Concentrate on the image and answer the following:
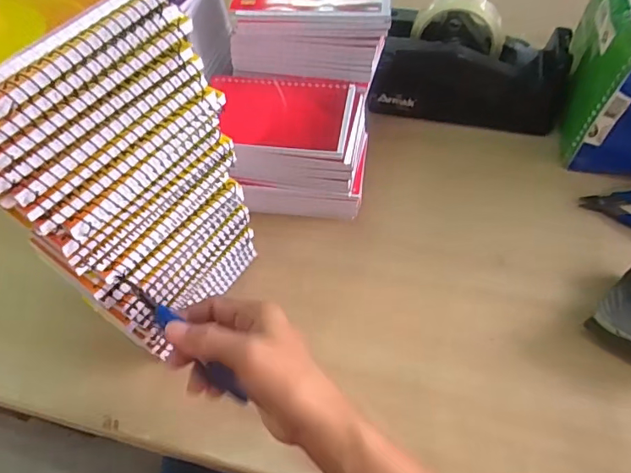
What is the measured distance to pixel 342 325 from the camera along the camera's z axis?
448 mm

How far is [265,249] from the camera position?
0.51 meters

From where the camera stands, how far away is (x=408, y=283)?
472 millimetres

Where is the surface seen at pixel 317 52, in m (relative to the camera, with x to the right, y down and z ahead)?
(0.002, -0.172, 0.458)

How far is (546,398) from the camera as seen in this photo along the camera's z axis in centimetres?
40.5

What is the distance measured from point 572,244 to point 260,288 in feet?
1.01

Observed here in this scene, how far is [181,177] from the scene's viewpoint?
0.34m

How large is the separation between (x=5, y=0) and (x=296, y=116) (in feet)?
0.78

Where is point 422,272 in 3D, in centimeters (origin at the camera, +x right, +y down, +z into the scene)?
(10.2, 3.4, 47.9)

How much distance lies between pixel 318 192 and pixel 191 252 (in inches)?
5.41

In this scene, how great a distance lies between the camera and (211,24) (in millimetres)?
506

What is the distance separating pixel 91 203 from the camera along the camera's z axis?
28.2 cm

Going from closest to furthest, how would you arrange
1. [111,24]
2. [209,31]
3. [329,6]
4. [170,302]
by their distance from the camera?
[111,24], [170,302], [329,6], [209,31]

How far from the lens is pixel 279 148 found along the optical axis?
1.406ft

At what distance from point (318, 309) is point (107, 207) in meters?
0.23

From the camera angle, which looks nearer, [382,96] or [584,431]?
[584,431]

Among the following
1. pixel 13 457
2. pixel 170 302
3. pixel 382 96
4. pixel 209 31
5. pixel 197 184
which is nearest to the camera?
pixel 197 184

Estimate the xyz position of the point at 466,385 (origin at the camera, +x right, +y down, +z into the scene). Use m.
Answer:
(0.125, 0.123, 0.417)

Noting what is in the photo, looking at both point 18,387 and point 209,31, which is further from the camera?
point 209,31

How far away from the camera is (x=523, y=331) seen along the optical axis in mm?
436

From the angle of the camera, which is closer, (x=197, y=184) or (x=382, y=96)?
(x=197, y=184)

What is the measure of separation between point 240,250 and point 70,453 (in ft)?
3.93

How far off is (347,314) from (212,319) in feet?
0.47
